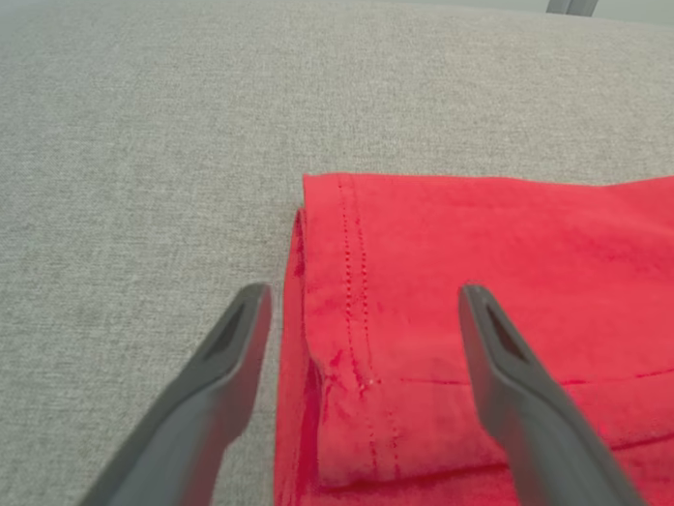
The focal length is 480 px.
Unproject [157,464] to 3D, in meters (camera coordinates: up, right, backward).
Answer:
(-0.030, -0.026, -0.066)

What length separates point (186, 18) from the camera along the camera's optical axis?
32.1 centimetres

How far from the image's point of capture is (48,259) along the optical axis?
16.8 centimetres

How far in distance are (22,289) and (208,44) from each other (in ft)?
0.620

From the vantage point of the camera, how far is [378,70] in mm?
267

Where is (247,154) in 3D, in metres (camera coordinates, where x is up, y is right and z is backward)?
(0.043, -0.039, -0.210)

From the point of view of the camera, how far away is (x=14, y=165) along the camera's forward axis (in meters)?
0.205

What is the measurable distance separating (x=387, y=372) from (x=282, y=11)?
295mm

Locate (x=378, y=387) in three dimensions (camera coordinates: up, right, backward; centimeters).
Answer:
(-3.3, 1.0, -11.5)

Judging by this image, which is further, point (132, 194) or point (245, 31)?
point (245, 31)

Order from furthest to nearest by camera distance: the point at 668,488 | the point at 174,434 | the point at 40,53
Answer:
1. the point at 40,53
2. the point at 668,488
3. the point at 174,434

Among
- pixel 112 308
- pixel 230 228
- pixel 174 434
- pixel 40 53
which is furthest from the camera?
pixel 40 53

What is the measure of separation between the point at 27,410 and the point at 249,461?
66mm

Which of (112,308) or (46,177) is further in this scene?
(46,177)

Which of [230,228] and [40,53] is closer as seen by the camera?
[230,228]

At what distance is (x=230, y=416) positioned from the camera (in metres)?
0.081

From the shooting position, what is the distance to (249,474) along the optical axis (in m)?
0.123

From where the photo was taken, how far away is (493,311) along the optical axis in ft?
0.303

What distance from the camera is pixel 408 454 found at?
109mm

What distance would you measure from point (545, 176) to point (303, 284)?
12.3 cm

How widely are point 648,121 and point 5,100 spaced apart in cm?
33.1

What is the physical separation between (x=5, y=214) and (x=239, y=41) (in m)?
0.171

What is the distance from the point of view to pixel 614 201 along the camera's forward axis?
18.3 cm
